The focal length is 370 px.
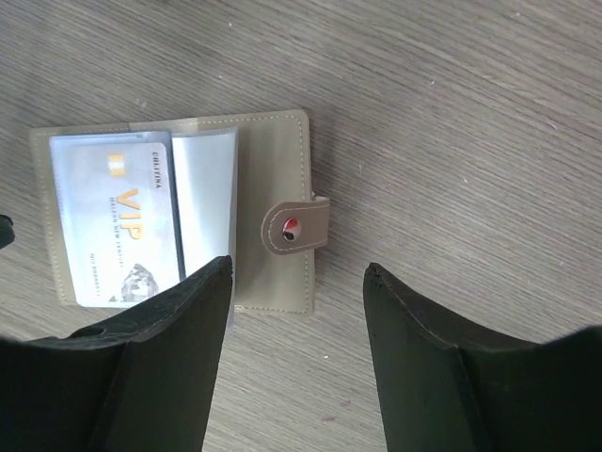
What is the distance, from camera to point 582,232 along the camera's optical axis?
0.192 meters

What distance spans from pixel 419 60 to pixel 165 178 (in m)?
0.142

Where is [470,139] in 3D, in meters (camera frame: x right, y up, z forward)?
(0.086, 0.044, 0.187)

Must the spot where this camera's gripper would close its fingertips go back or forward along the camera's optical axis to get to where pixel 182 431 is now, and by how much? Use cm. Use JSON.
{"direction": "back", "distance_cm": 5.8}

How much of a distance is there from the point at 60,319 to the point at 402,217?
8.49 inches

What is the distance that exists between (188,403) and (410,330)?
60 mm

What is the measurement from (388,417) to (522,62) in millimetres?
174

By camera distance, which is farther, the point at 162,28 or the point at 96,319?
the point at 96,319

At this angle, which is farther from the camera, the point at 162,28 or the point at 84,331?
the point at 162,28

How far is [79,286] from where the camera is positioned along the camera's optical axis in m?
0.212

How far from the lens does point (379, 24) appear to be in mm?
180

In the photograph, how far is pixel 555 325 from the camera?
8.00 inches

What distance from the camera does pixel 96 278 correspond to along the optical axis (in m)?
0.208

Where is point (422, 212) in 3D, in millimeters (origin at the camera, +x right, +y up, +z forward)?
(64, 7, 196)

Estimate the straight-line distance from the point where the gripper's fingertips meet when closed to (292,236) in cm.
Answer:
2.1

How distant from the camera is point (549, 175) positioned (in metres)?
0.188

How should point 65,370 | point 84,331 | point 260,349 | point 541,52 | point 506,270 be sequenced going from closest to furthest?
point 65,370 < point 84,331 < point 541,52 < point 506,270 < point 260,349

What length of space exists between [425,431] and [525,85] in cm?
17.5

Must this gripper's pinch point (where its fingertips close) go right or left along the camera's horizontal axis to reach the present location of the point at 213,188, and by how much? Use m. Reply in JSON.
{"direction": "left", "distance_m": 0.043}

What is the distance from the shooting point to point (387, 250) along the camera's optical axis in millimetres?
202

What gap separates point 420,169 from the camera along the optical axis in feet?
0.630

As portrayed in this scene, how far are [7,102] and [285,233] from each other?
0.177m

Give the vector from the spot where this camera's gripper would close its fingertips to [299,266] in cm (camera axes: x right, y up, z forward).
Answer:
(0.1, -0.5, 5.7)

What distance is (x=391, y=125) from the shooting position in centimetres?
18.9

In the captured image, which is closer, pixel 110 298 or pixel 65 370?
pixel 65 370

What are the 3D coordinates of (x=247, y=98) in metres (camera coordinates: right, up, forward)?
(-0.028, 0.066, 0.192)

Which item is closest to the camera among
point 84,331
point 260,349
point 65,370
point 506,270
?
point 65,370
